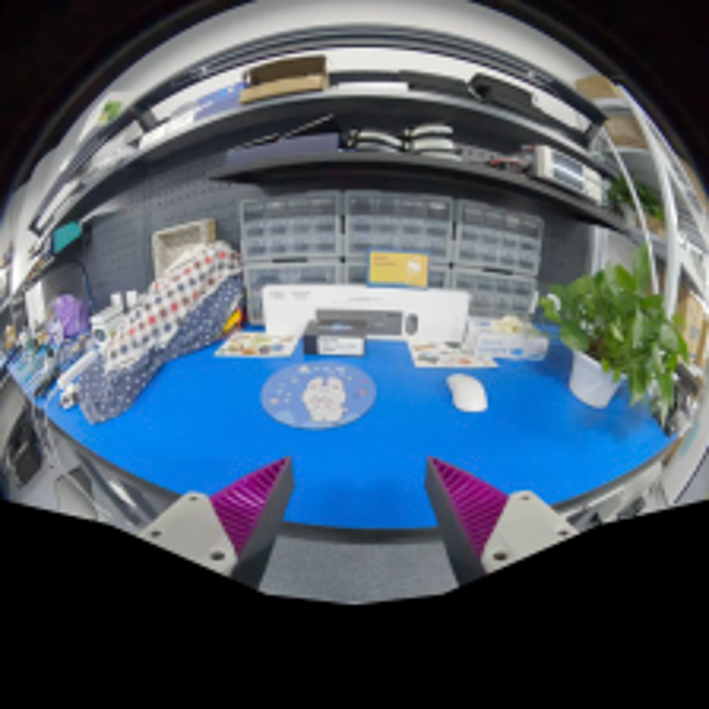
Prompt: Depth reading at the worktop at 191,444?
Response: 36.9 centimeters

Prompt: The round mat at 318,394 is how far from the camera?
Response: 50.2 centimeters

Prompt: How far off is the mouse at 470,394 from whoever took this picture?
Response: 45.7 centimeters

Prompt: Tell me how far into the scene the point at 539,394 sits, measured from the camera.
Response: 49.2 centimeters

